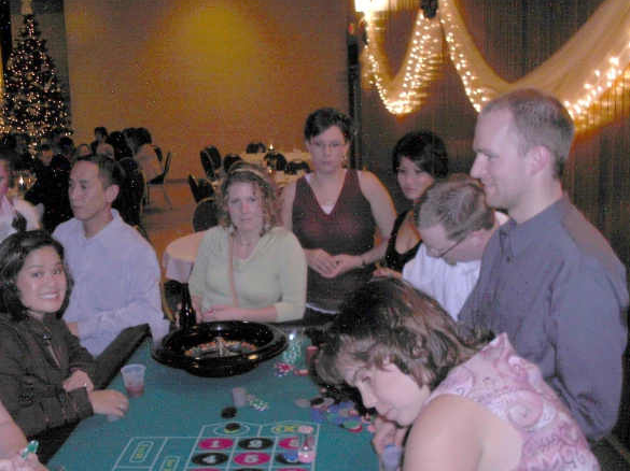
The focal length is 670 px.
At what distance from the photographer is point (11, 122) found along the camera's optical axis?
12.2 metres

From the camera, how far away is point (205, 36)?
40.8 feet

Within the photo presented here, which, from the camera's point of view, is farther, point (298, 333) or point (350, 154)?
point (350, 154)

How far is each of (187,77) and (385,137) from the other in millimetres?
5713

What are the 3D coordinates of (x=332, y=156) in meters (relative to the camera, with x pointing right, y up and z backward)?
(0.08, 0.38, -3.21)

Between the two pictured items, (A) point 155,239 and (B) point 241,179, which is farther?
(A) point 155,239

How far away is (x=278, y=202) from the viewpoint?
2902 mm

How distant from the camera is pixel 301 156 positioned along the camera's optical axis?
8.98 metres

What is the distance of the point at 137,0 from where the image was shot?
1244 centimetres

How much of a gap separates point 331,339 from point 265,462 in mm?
506

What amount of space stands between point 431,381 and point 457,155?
362cm

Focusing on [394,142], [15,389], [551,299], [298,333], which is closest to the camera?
[551,299]

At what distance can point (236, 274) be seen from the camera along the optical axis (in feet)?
9.17

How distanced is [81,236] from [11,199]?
62 centimetres

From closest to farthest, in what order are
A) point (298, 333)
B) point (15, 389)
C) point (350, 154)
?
1. point (15, 389)
2. point (298, 333)
3. point (350, 154)

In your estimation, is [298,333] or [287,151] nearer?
[298,333]

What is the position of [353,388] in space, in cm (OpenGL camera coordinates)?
(12, -46, -197)

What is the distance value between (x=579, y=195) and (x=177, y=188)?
410 inches

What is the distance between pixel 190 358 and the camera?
2.02 metres

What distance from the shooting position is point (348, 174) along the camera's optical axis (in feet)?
10.8

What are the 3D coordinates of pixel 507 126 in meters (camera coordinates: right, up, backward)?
(0.49, 0.28, -1.70)

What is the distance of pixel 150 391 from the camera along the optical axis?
2.07 m

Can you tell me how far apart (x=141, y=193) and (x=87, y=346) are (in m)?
6.08
